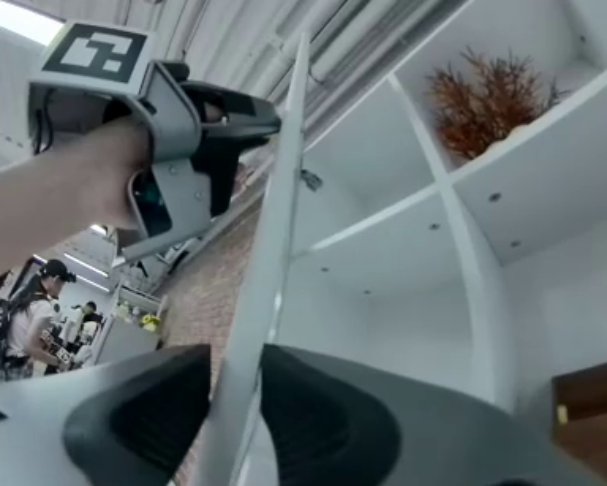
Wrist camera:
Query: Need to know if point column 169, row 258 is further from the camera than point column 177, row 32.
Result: Yes.
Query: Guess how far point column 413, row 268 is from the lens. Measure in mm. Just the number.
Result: 408
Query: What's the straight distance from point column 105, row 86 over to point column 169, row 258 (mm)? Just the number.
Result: 3162
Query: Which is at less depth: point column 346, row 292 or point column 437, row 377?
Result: point column 437, row 377
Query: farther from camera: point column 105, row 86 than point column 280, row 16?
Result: No.
